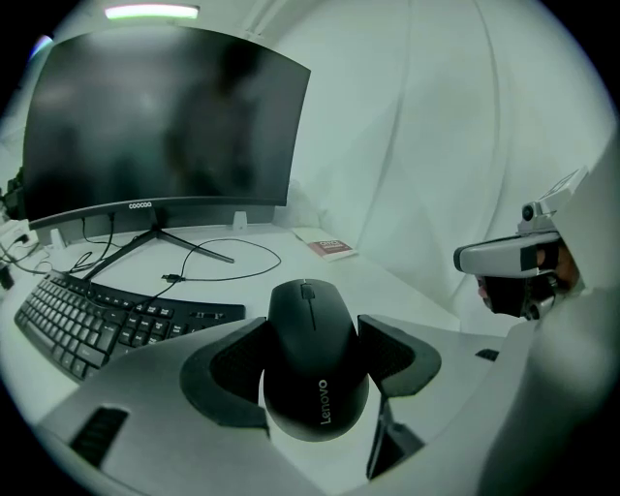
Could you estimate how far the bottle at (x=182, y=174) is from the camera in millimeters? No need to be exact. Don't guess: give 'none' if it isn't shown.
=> none
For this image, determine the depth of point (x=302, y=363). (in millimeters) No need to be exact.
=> Approx. 79 mm.
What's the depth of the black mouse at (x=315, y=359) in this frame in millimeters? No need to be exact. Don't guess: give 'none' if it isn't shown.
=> Approx. 80 mm.
